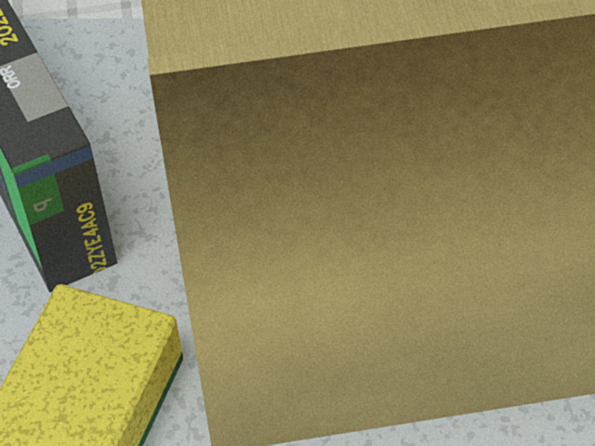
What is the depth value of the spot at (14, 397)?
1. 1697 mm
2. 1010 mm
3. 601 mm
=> 3. 601 mm
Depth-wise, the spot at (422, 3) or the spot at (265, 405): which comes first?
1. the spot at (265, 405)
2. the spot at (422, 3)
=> 2. the spot at (422, 3)
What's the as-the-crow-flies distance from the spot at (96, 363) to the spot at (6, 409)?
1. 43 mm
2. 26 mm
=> 1. 43 mm
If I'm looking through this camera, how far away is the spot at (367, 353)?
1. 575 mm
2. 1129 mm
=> 1. 575 mm
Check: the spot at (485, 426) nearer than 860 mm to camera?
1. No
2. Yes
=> 2. Yes
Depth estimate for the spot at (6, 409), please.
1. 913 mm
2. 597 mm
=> 2. 597 mm
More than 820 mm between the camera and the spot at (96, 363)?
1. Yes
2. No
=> 2. No
